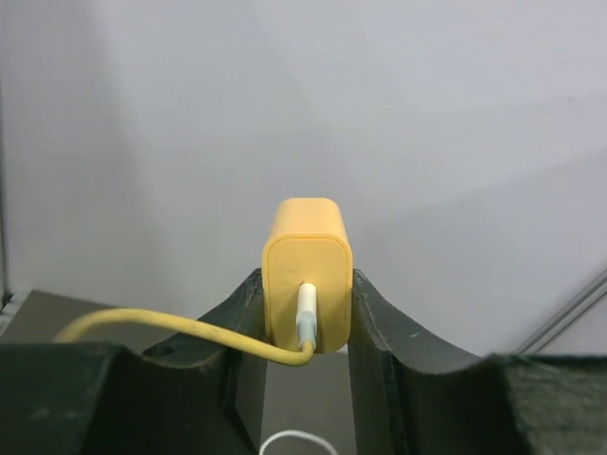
I need to know if the point at (112, 153) is closer than 80 cm to the camera. Reply YES or NO.
YES
Is the point at (119, 149) farther from the camera than the point at (411, 449), or is it the other way around?
the point at (119, 149)
I need to know which of the point at (405, 253) and the point at (86, 208) is farther from the camera.
the point at (405, 253)
